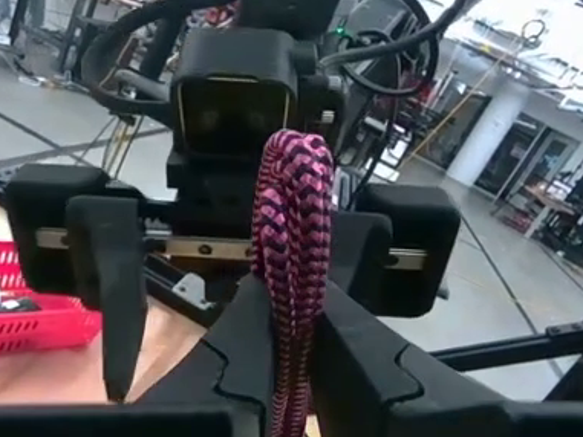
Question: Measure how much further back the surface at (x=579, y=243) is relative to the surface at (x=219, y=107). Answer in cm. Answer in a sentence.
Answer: The surface at (x=579, y=243) sits 458.1 cm further back.

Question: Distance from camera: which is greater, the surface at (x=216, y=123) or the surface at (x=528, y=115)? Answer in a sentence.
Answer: The surface at (x=528, y=115) sits farther back.

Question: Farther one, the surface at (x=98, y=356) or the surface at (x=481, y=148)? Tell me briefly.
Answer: the surface at (x=481, y=148)

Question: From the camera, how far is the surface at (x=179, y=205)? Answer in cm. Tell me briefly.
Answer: 21.0 cm or so.

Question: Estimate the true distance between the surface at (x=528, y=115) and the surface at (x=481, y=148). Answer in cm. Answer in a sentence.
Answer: The distance is about 47.5 cm.

